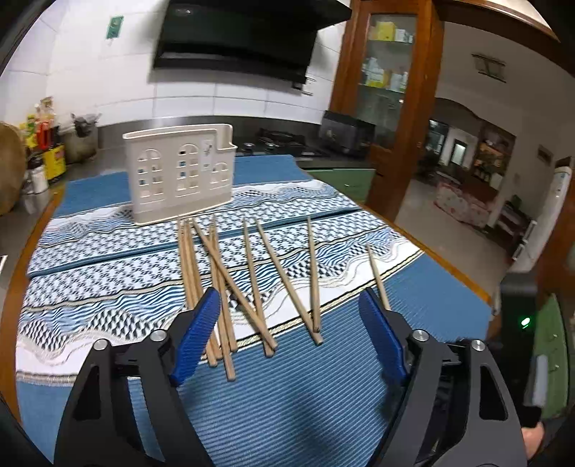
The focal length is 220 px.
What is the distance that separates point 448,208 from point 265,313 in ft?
13.642

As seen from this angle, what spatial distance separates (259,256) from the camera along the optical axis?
30.2cm

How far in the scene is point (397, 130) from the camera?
1.112m

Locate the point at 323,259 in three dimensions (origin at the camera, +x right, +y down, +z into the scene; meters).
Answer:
(0.049, 0.040, 0.320)

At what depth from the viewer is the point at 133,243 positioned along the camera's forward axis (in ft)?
0.859

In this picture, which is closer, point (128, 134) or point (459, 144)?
point (128, 134)

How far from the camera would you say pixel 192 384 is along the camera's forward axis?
0.143 meters

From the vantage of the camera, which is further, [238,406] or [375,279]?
[375,279]

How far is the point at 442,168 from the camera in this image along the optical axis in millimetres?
4044

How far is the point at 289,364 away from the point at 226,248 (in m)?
0.180

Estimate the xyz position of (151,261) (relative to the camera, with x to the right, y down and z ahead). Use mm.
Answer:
(-182, 38, 250)

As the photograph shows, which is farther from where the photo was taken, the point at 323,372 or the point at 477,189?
the point at 477,189

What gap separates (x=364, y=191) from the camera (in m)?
1.282

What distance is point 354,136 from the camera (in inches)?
43.20

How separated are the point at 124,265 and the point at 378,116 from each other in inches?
59.34

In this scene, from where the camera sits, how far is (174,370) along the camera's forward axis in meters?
0.058

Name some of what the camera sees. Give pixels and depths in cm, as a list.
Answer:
- cream utensil holder (180, 172): 30.6 cm
- scattered chopsticks (230, 284): 23.6 cm

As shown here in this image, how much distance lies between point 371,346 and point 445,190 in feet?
13.667
